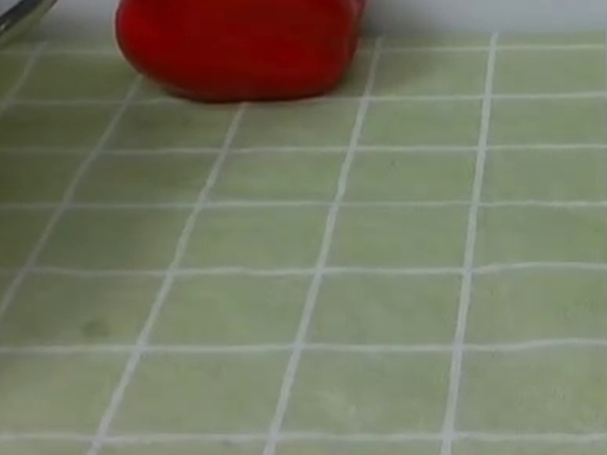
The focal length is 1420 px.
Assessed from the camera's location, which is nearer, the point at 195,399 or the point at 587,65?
the point at 195,399

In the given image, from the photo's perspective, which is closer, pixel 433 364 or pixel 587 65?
pixel 433 364

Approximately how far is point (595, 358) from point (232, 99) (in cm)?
21.7

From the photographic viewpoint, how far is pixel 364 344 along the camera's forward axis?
42.9 centimetres

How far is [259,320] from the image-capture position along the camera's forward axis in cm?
44.7

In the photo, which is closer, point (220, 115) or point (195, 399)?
point (195, 399)

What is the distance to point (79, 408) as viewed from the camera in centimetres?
42.1

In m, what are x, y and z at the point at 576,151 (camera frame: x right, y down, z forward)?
(0.099, -0.028, 0.511)

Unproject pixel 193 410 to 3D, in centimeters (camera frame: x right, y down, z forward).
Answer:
(-3.1, 5.2, 41.3)

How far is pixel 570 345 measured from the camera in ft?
1.363

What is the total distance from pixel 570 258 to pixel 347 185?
92 mm

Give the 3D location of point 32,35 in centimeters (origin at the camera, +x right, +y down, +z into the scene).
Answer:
(-11.8, -8.4, 64.3)

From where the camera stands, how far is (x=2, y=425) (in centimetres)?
41.9

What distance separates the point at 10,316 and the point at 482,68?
217 mm

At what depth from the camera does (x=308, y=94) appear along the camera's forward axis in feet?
1.861

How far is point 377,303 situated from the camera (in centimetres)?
44.5

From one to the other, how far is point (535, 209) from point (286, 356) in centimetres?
10.8

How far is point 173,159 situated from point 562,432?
0.213 m

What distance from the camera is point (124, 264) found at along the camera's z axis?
1.583 feet

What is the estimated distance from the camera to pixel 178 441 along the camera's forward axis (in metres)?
0.403

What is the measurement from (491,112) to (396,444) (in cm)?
19.0
